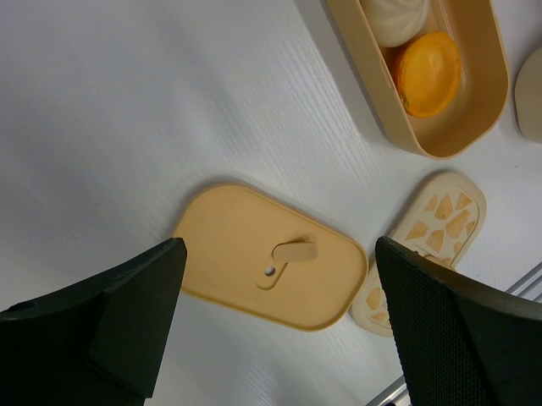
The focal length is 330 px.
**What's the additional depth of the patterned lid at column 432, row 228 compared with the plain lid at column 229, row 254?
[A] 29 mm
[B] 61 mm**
B

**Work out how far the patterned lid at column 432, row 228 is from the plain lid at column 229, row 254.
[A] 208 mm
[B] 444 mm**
A

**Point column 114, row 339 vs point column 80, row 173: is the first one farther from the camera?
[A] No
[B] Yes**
A

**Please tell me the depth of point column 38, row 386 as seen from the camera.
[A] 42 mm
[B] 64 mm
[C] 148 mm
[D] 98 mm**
B

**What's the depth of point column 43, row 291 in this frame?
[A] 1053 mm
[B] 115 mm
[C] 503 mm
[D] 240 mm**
D

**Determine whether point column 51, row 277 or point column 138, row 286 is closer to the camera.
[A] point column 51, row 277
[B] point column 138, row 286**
B

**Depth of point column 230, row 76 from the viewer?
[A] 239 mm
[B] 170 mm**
A

